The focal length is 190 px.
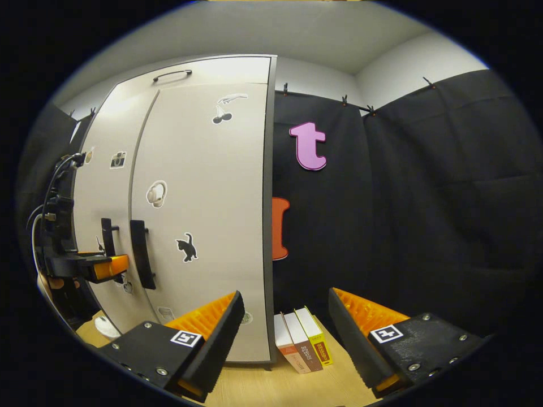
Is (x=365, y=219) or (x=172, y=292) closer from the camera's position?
(x=172, y=292)

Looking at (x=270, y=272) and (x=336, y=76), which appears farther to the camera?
(x=336, y=76)

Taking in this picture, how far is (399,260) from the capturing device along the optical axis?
60.6cm

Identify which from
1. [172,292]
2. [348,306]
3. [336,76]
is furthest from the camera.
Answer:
[336,76]

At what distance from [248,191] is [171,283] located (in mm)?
245

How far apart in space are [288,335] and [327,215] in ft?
1.754

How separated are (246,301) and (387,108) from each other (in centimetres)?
111.8

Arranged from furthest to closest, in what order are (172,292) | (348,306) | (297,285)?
(297,285) > (172,292) > (348,306)

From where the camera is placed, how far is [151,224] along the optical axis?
0.265 meters

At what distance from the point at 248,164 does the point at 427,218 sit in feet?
2.310

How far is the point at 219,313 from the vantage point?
10.4 centimetres

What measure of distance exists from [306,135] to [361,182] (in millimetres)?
351

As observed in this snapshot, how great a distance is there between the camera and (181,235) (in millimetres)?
276

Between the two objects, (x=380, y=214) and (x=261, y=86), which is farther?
(x=380, y=214)

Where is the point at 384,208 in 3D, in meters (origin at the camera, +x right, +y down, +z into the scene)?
(0.535, 0.023, 0.728)

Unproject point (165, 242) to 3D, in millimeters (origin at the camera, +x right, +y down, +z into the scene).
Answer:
(-188, 75, 270)

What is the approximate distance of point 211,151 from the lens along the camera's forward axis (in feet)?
0.952

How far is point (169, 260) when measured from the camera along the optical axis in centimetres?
26.9

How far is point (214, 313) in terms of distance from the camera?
0.102 m

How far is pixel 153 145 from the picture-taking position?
10.63 inches

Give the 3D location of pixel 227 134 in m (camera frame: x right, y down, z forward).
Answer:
(-0.080, -0.141, 0.296)

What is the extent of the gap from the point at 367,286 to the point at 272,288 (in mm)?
716

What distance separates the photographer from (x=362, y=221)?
744 mm
